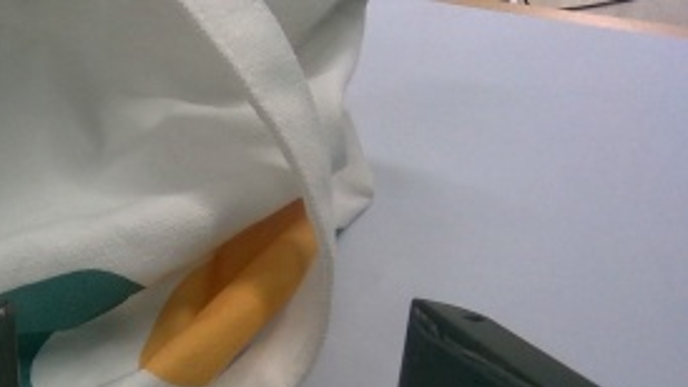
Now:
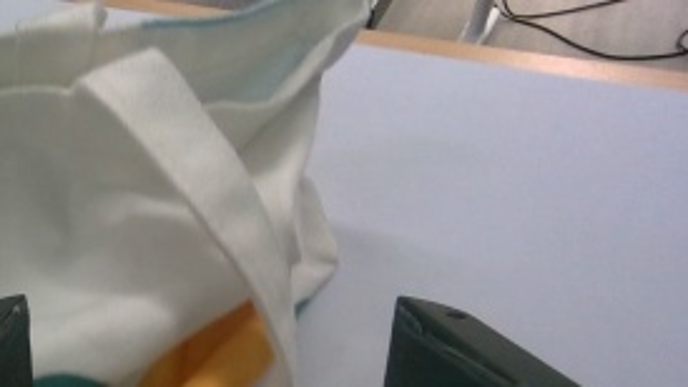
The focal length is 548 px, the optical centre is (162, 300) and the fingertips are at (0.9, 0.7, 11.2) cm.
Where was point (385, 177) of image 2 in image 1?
[422, 117]
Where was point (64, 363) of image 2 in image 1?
[96, 259]
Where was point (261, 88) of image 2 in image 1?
out of view
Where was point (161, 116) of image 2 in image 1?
out of view
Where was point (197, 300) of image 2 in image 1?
[238, 202]
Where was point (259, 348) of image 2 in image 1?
[299, 258]
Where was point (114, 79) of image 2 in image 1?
out of view
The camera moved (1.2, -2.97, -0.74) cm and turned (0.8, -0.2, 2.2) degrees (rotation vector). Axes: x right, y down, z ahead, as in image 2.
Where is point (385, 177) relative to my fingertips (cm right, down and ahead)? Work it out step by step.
Same point in image 1: (422, 117)
Lens distortion: small
Corrected for the turn = (422, 117) rotated by (-0.8, 0.2, -2.2) degrees = (416, 115)
Disparity in y = 115 - 177 = -62 px
Pixels from centre = 115 - 300 = -185 px
Depth = (focal length * move down - pixels from centre * move ahead) / disparity = (548 * (-2.97) - (-185) * (-0.74)) / (-62) = (-1627.56 - 136.9) / (-62) = -1764.46 / (-62) = 28.5 cm
Right of the camera = (x - centre x) * depth / focal length = (385 - 162) * 28.5 / 548 = 11.6 cm
Down from the camera = (y - centre y) * depth / focal length = (177 - 300) * 28.5 / 548 = -6.4 cm
Offset = (right, down, depth) - fingertips = (11.6, -6.4, 28.5) - (0.9, 0.7, 11.2) = (10.7, -7.1, 17.3) cm
Between the fingers? no
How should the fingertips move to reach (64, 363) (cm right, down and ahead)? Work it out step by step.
Same point in image 1: (96, 259)
Lens distortion: small
Corrected for the turn = (96, 259) rotated by (-0.8, 0.2, -2.2) degrees = (97, 269)
Disparity in y = 269 - 363 = -94 px
Pixels from centre = 269 - 300 = -31 px
Depth = (focal length * move down - pixels from centre * move ahead) / disparity = (548 * (-2.97) - (-31) * (-0.74)) / (-94) = (-1627.56 - 22.94) / (-94) = -1650.5 / (-94) = 17.6 cm
Right of the camera = (x - centre x) * depth / focal length = (64 - 162) * 17.6 / 548 = -3.1 cm
Down from the camera = (y - centre y) * depth / focal length = (363 - 300) * 17.6 / 548 = 2.0 cm
Offset = (right, down, depth) - fingertips = (-3.1, 2.0, 17.6) - (0.9, 0.7, 11.2) = (-4.0, 1.3, 6.4) cm
Between the fingers? no
